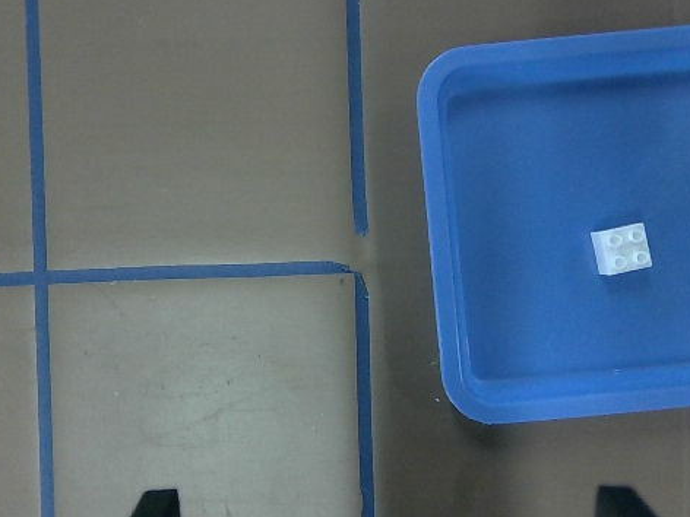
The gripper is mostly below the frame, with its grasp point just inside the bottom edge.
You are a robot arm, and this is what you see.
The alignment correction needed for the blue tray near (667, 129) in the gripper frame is 0.229 metres to the right and 0.110 metres up.
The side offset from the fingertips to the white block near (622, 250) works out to 0.188 metres to the right.
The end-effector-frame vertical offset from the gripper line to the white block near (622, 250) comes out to 0.022 metres up.
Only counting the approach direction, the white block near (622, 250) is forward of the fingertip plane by 0.331 metres.
